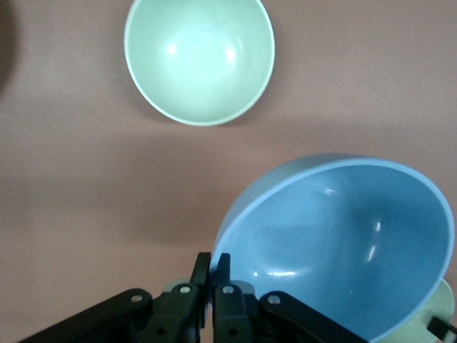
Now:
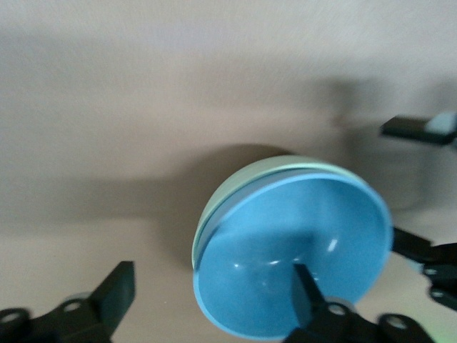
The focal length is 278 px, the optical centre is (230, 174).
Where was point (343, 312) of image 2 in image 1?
on the gripper
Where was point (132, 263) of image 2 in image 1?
on the gripper
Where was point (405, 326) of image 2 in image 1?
on the gripper
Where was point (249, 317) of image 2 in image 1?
out of view
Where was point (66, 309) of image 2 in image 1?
on the gripper
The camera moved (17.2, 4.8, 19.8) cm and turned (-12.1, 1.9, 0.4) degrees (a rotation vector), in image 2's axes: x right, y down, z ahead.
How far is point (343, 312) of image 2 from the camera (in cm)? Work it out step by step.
Match in image 1: it moves with the camera, so can't triangulate
Depth ~ 10.3 cm
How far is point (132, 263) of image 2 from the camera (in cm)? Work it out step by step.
Match in image 1: it moves with the camera, so can't triangulate
Depth ~ 15.0 cm
